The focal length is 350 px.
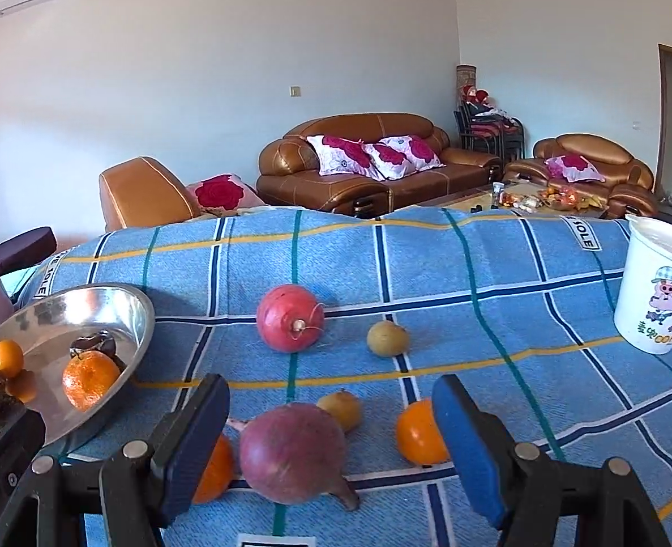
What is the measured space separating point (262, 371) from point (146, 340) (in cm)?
8.8

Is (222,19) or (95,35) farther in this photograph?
(222,19)

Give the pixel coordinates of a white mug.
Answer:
(666, 287)

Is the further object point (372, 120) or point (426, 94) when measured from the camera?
point (426, 94)

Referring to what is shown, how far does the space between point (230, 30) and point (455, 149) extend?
2.353 m

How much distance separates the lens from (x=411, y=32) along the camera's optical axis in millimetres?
3083

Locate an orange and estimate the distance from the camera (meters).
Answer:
(418, 432), 0.155 meters

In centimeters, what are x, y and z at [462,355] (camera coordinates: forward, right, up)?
(23.9, 9.3, -5.9)

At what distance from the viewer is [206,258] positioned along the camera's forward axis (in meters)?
0.317

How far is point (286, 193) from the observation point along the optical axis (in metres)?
2.251

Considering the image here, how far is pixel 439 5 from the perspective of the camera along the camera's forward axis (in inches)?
125.79

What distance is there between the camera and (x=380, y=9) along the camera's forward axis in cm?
276.3

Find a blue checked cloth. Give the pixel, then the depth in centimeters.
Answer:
[495, 294], 28.6 centimeters

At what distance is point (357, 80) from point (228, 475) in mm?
3334

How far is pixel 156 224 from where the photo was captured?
1.061 meters

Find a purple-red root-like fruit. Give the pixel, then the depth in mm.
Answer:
(292, 454), 130 mm

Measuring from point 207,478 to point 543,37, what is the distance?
451.7cm

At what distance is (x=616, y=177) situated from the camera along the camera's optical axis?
7.632 ft

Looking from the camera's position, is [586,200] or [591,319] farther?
[586,200]

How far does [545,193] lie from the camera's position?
1.632m

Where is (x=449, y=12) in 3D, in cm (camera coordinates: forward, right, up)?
(333.3, 145.8, 333.9)

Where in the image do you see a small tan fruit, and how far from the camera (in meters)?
(386, 338), 0.238 meters

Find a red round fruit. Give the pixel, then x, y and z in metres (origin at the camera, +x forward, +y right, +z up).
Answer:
(290, 317), at (0.237, -0.031, -0.030)
